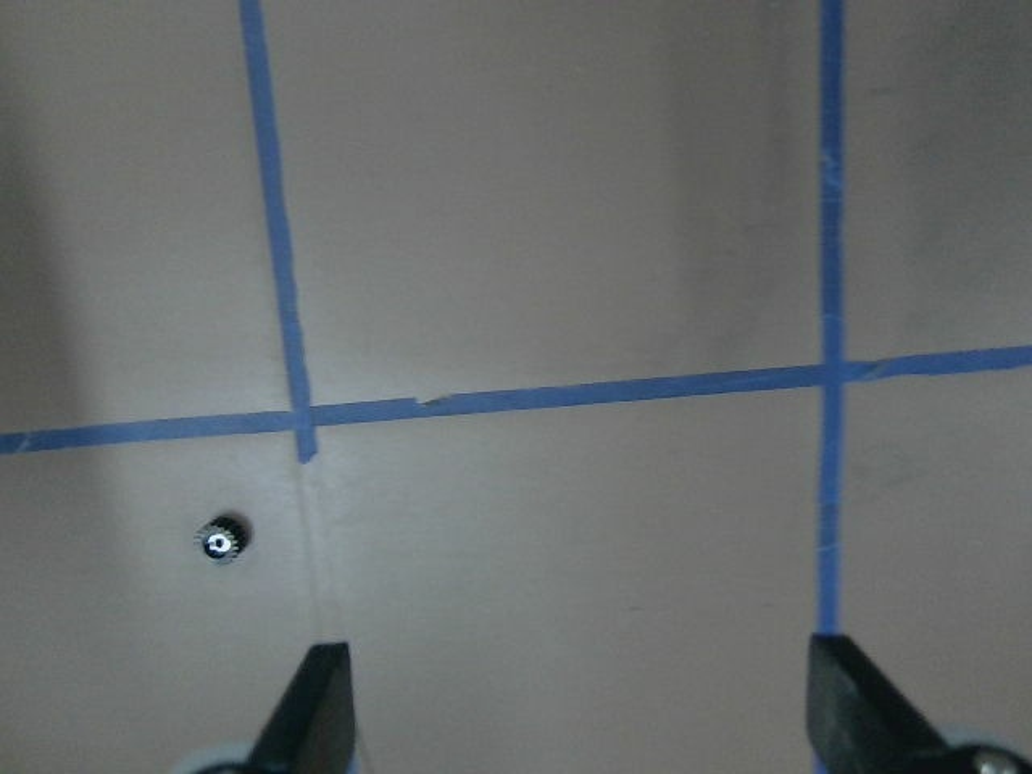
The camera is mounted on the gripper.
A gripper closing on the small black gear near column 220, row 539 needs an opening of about 23 millimetres.
